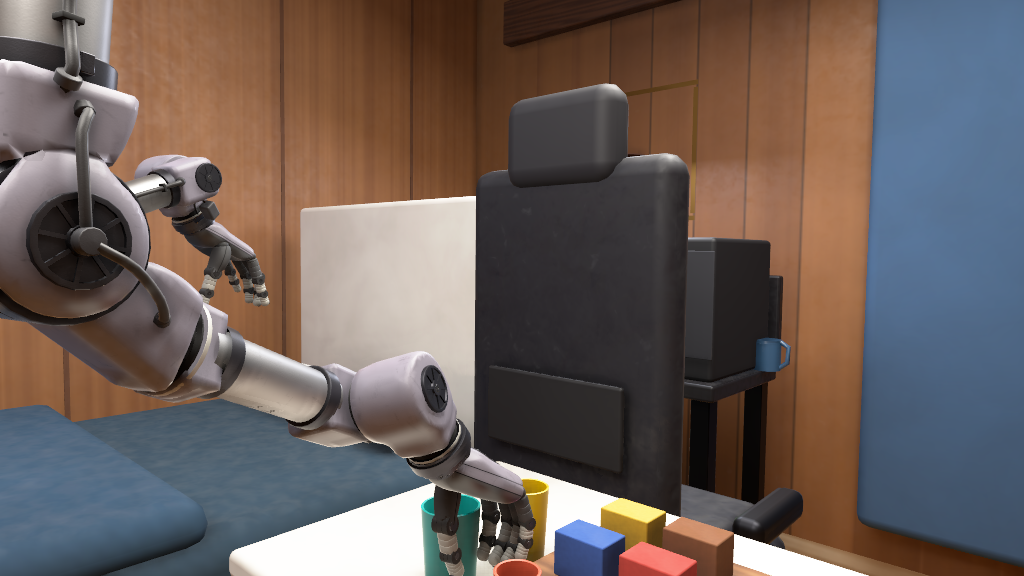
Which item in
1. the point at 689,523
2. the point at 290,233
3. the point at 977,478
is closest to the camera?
the point at 689,523

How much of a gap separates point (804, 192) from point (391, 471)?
183.9cm

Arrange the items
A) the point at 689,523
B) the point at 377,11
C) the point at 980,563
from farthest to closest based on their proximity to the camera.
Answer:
the point at 377,11 → the point at 980,563 → the point at 689,523

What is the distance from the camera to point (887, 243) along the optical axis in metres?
2.115

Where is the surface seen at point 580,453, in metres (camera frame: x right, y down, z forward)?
(0.123, 0.298, 1.159)

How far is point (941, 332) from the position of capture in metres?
2.023

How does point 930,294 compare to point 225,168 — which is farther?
point 225,168

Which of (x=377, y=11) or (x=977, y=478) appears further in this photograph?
(x=377, y=11)

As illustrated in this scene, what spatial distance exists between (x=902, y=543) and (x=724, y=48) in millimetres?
1973

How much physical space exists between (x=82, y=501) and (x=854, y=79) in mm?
2572

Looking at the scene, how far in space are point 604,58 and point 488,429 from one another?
2232mm

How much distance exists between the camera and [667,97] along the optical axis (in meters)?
2.804

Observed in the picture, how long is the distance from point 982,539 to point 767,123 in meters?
1.579

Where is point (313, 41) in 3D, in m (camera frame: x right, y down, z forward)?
(-0.875, -1.086, 2.836)

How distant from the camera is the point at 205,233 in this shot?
3.397 ft

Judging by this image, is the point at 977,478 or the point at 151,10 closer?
the point at 977,478

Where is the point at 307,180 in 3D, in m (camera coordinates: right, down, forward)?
(-0.904, -0.475, 2.845)

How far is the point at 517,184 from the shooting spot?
1.255m

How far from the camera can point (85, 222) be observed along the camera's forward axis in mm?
347

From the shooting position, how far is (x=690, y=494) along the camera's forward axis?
4.929ft

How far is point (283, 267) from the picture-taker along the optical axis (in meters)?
2.776

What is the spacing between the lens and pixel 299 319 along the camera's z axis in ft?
9.341

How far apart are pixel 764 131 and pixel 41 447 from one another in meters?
2.522
